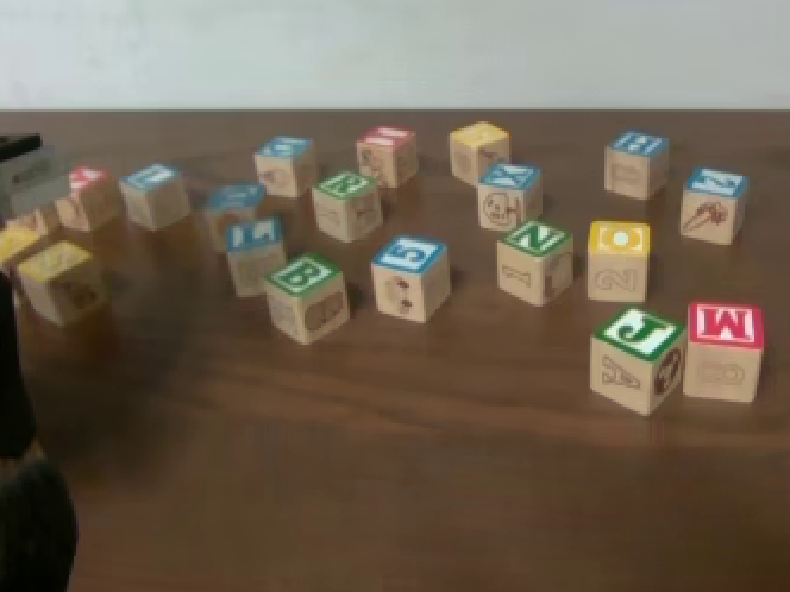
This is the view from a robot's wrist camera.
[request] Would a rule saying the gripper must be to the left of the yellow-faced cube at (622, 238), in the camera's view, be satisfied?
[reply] yes
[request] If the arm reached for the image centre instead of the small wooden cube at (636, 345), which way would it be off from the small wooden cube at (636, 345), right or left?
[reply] left
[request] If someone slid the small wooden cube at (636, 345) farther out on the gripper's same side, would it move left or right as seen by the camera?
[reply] right
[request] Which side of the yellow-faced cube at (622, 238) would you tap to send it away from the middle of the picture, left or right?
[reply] left
